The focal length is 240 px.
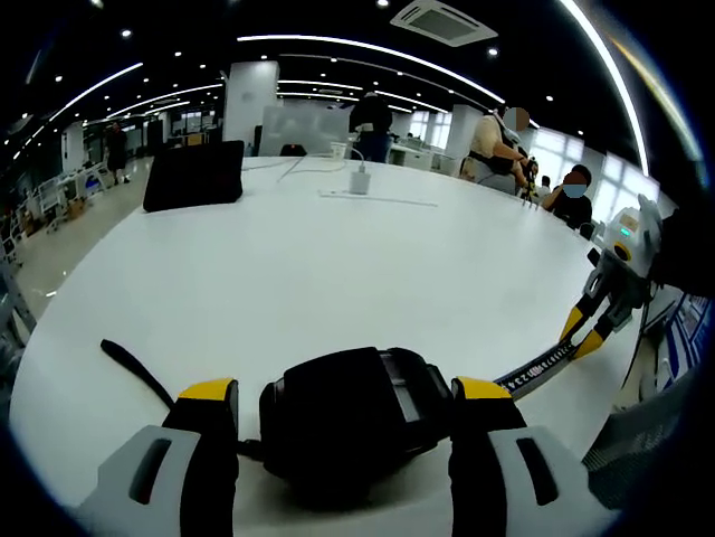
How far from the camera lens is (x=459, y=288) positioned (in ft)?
0.921

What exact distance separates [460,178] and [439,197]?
103.7 cm

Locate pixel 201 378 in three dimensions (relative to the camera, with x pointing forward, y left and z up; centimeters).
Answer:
(13.7, 11.1, -7.8)

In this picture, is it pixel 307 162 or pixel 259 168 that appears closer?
pixel 259 168

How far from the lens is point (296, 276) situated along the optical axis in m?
0.254

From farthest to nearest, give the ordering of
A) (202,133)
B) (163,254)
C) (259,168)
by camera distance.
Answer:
(202,133)
(259,168)
(163,254)

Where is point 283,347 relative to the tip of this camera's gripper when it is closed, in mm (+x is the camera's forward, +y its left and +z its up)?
(63, 58, -1)

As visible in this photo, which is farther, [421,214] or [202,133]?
[202,133]

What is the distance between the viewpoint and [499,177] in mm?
1327

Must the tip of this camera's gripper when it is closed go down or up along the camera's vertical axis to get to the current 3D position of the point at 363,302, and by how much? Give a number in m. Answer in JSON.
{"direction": "up", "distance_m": 0.028}

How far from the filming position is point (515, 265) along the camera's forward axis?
1.210 feet

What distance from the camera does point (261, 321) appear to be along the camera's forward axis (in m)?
0.196

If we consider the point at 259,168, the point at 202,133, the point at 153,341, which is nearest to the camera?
the point at 153,341

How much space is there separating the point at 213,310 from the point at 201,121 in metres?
5.857

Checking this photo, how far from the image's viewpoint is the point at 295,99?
4.835 m

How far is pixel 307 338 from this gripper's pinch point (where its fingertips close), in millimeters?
84

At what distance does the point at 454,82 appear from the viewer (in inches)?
143.96

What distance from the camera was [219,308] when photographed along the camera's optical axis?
0.198 m

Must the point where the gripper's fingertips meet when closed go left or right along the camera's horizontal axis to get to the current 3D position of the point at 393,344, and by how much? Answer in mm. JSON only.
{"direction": "right", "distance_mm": 33}

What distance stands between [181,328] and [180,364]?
4.0 centimetres

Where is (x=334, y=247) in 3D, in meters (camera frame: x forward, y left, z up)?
(0.318, 0.023, 0.033)

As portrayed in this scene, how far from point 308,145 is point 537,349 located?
1.173 meters

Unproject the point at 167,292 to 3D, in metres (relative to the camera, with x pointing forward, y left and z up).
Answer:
(0.198, 0.199, -0.021)

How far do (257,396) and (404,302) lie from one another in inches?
6.67

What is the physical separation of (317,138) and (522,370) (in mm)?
1191

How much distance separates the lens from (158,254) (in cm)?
24.8

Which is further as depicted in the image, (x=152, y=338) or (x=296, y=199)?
(x=296, y=199)
